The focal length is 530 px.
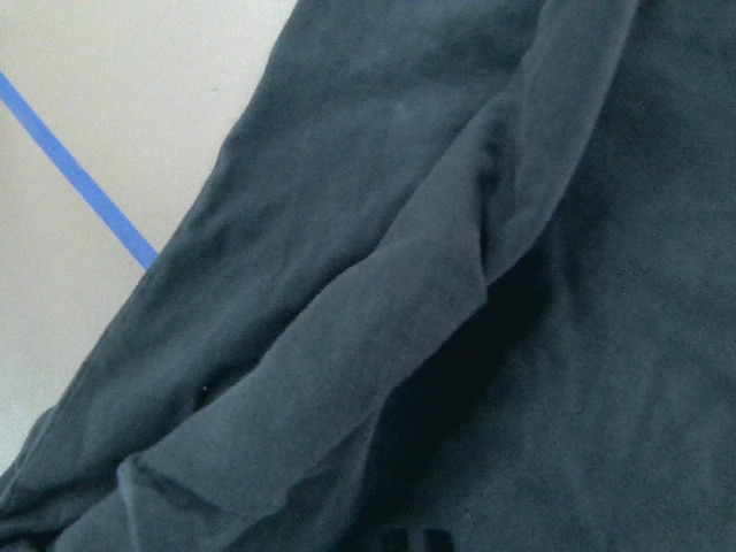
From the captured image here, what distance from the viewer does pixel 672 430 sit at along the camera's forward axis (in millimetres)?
172

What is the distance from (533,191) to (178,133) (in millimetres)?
167

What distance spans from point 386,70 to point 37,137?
7.48 inches

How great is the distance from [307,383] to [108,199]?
0.157 m

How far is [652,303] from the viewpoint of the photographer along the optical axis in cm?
17.9

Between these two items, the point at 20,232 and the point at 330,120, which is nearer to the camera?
the point at 330,120

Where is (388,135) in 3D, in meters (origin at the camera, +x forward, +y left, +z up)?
(0.207, -0.007, 0.054)

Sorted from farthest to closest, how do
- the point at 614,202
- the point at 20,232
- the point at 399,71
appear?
the point at 20,232
the point at 399,71
the point at 614,202

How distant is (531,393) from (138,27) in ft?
0.824

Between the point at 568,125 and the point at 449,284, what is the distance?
67 mm

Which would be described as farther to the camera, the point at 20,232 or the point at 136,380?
the point at 20,232

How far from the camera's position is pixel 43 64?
0.279 metres

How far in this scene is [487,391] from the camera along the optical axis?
0.603 feet

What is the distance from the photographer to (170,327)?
0.208m

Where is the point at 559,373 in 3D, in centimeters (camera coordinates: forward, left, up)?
(18.1, -6.5, -3.4)

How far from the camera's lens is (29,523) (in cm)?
20.3

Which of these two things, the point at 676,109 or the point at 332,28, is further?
the point at 332,28

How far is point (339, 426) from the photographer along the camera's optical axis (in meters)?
0.164

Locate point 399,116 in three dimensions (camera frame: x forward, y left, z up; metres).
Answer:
(0.207, -0.012, 0.061)

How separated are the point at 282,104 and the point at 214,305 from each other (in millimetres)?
87

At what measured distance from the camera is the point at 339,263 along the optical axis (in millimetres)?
197

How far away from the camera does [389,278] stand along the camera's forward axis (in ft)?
0.557

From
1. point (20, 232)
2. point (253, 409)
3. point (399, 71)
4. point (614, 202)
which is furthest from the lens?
point (20, 232)
